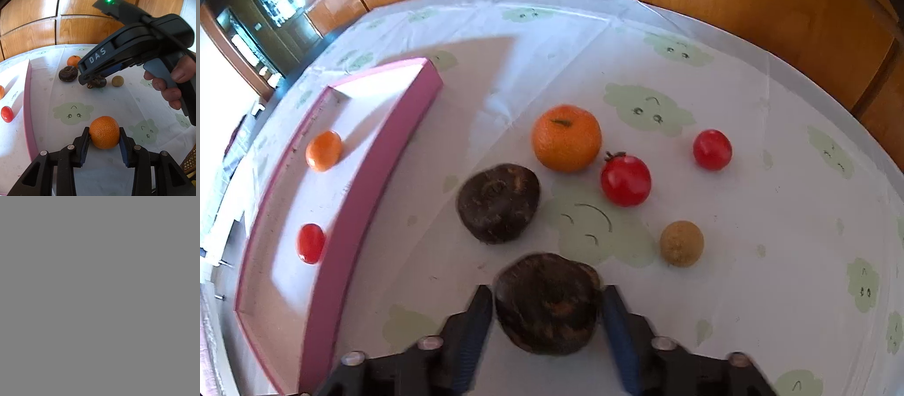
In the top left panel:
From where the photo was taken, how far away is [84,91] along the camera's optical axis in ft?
0.59

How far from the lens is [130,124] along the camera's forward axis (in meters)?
0.14

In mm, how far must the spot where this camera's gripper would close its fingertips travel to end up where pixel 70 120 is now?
51

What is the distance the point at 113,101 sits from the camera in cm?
17.5

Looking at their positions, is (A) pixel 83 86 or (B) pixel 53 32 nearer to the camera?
(A) pixel 83 86

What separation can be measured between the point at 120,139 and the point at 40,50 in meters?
0.44

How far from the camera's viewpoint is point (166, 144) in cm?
11.7

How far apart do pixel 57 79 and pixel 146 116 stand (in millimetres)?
206

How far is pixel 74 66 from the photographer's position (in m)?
0.20

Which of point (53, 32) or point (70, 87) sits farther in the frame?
point (53, 32)

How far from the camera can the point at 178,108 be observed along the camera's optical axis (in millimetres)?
79

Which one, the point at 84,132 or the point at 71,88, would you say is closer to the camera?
the point at 84,132

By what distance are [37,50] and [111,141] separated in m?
0.47

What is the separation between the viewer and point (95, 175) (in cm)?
8.3

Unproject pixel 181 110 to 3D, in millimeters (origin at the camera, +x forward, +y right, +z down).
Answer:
(191, 247, 31)

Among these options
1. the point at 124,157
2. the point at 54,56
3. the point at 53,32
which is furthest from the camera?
the point at 53,32

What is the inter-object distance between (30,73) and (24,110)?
0.15 m

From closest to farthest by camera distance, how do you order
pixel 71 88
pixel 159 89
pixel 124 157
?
pixel 124 157 → pixel 159 89 → pixel 71 88

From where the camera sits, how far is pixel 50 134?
0.365 ft

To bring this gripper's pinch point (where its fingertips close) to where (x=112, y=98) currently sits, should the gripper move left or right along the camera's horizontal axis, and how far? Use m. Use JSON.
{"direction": "right", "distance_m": 0.021}

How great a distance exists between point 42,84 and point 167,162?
23.6cm

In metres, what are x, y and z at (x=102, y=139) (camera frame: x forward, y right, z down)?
(0.092, 0.005, 0.044)

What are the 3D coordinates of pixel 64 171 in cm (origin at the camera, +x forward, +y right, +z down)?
(4.4, -2.3, 4.7)

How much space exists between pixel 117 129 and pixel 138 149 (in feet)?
0.12

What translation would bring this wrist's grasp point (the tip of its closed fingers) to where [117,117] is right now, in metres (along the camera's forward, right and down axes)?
(0.022, 0.024, -0.012)

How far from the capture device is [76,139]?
0.292ft

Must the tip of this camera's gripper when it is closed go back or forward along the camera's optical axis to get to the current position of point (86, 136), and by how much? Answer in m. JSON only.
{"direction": "back", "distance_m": 0.034}
